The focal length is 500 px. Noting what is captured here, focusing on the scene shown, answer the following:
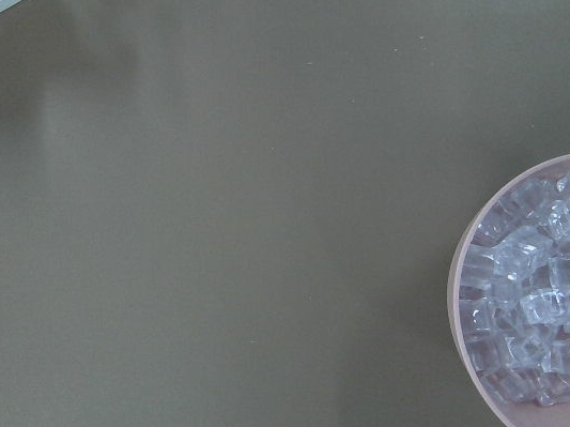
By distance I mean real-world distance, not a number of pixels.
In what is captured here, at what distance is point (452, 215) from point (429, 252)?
0.037 meters

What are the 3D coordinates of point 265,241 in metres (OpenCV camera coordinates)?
(-0.016, 0.023, 0.411)

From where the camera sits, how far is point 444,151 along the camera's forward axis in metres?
0.416

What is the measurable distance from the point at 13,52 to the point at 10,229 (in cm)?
15.2

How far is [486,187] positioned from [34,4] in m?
0.418

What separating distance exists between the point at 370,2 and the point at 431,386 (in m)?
0.327

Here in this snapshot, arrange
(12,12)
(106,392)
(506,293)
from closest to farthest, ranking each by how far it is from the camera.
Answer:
(506,293)
(106,392)
(12,12)

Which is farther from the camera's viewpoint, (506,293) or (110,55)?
(110,55)

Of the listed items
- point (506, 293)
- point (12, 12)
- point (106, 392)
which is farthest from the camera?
point (12, 12)

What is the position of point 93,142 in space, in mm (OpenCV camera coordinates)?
(-161, -59, 420)

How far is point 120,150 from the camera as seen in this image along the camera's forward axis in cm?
41.9

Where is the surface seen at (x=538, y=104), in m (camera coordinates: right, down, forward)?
(0.217, -0.093, 0.419)

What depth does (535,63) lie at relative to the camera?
0.422 m

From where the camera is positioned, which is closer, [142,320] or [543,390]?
[543,390]

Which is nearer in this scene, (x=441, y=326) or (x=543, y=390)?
(x=543, y=390)

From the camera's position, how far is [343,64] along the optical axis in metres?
0.424

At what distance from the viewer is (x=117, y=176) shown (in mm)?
417

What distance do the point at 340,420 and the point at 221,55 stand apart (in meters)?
0.317

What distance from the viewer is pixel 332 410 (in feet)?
1.311

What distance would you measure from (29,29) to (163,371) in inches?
12.29

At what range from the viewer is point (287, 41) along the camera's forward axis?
0.426 m

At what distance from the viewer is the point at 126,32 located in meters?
0.428

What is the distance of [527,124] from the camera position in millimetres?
418
